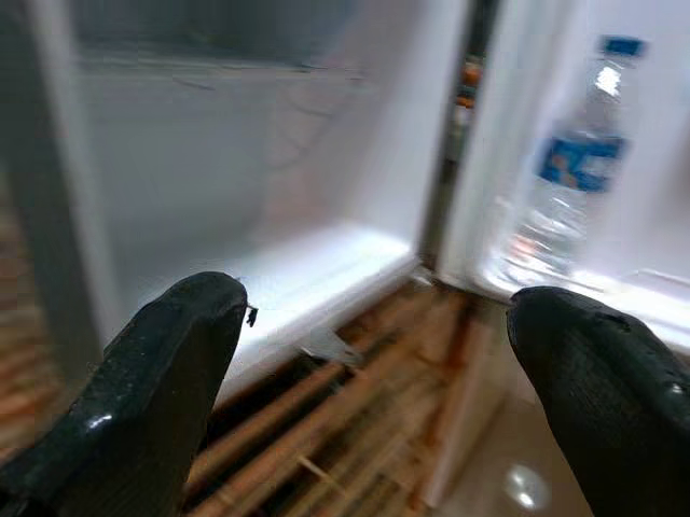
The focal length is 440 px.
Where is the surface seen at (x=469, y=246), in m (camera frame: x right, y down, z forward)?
(0.136, -0.007, 0.475)

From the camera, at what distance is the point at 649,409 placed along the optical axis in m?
0.06

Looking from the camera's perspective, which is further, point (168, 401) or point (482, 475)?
point (482, 475)

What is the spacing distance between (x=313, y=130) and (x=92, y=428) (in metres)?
0.45

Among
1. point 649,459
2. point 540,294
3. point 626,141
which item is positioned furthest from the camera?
point 626,141

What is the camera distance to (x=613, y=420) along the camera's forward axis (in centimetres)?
6.8

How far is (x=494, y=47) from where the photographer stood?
38.5 cm

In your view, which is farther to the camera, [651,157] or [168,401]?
[651,157]

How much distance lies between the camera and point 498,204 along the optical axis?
0.43 meters

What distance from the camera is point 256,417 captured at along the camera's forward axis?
33.2 centimetres

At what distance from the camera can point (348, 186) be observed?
1.702 feet

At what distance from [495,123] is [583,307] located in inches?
14.64

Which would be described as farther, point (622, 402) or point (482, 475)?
point (482, 475)

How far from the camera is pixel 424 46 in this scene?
0.42 metres

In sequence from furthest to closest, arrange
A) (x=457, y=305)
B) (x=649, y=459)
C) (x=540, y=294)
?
(x=457, y=305), (x=540, y=294), (x=649, y=459)

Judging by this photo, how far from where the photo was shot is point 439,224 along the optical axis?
0.49 meters

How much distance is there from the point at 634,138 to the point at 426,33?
0.21 meters

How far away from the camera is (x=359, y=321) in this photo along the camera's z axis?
17.51 inches

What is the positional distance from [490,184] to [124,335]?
0.42 m

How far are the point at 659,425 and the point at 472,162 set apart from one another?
0.40 metres

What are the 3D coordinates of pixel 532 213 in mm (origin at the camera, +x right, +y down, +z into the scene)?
(180, -37, 417)

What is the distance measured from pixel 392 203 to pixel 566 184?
0.616 feet

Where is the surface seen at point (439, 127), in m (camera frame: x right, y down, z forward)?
(0.097, -0.128, 0.447)
